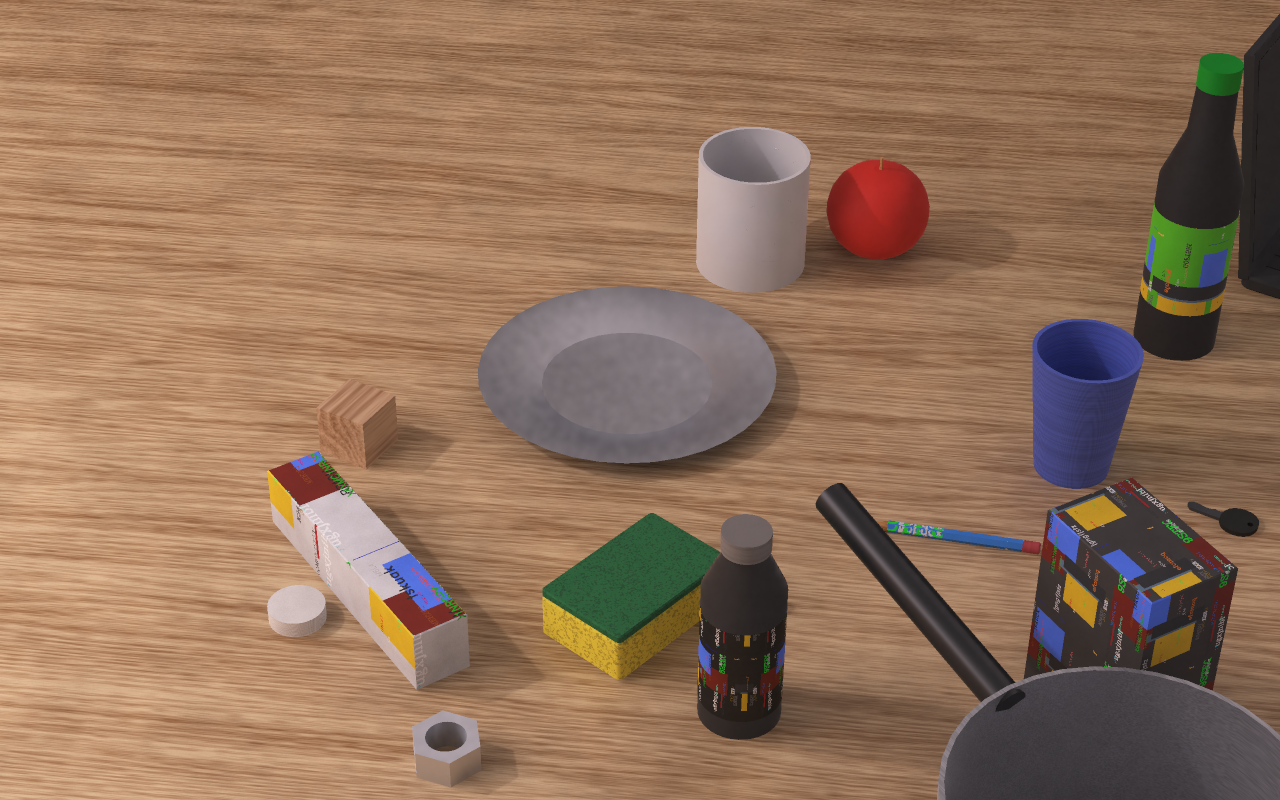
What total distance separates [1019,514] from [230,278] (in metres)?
0.637

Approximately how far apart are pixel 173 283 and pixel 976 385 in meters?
0.615

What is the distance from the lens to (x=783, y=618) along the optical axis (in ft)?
4.527

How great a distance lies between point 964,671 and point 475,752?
29.3cm

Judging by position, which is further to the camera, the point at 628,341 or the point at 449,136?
the point at 449,136

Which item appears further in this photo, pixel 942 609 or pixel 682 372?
pixel 682 372

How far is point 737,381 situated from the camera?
1.693 m

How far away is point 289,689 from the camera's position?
145.2 centimetres

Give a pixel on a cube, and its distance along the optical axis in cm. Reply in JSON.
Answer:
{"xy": [357, 423], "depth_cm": 160.4}

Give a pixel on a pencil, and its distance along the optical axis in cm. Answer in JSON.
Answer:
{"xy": [961, 536], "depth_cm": 156.2}

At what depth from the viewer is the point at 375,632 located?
4.855ft

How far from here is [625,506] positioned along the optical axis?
159.6cm

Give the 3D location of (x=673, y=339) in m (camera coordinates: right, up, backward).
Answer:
(0.025, 0.045, -1.744)

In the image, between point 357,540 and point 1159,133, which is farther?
point 1159,133

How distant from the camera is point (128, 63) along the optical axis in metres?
2.083

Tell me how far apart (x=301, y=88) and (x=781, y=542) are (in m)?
0.719

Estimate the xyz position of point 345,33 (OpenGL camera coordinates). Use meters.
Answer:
(-0.266, 0.331, -2.129)

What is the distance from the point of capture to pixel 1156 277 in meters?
1.706

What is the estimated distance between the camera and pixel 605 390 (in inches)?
66.68
